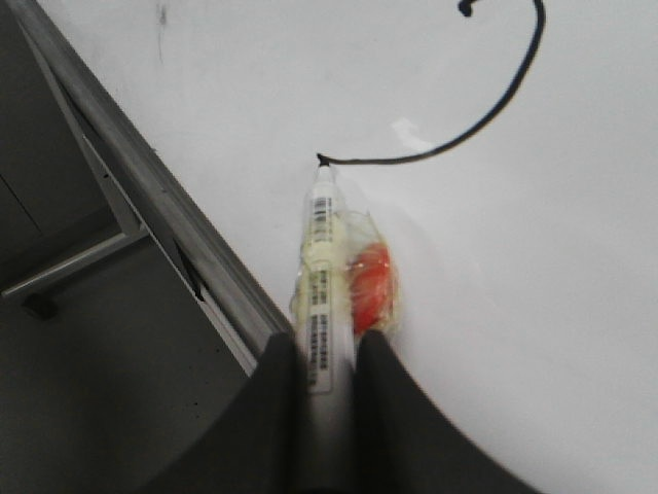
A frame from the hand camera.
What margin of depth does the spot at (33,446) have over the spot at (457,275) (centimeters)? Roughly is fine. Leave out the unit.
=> 88
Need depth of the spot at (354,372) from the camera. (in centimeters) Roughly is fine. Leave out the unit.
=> 11
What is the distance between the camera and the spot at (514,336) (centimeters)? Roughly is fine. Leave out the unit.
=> 16
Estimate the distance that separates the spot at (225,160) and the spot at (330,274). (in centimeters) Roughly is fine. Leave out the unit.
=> 12
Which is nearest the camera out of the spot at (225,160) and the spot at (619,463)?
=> spot at (619,463)
